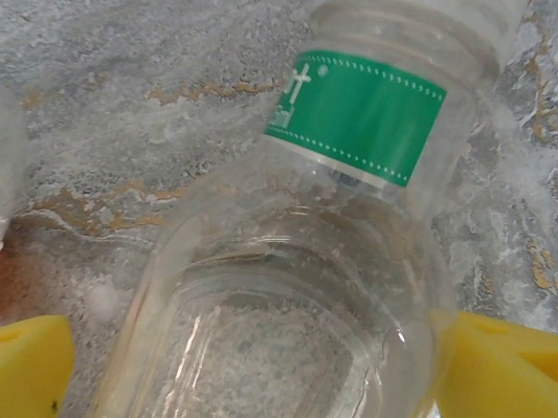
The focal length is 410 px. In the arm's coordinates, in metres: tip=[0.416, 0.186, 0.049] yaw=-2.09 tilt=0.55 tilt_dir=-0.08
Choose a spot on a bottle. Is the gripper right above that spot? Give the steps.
Bottle: pixel (293, 305)
Where the gripper would land: (271, 299)
Error right in the image ≈ 0.007 m
Error up in the image ≈ -0.002 m
Image right, in the arm's axes = (cos(yaw), sin(yaw)) = (cos(-2.09), sin(-2.09)) = (-0.496, -0.868)
Image up, in the arm's axes = (-sin(yaw), cos(yaw)) = (0.868, -0.496)
Move = error right × image right + error up × image up = 0.007 × (-0.496, -0.868) + (-0.002) × (0.868, -0.496) = (-0.005, -0.005) m
Goal = tip + move = (0.416, 0.186) + (-0.005, -0.005) = (0.411, 0.181) m
Length of the move = √((-0.005)² + (-0.005)²) = 0.007 m
Lined up (within 0.02 m)? 0.007 < 0.02, so yes
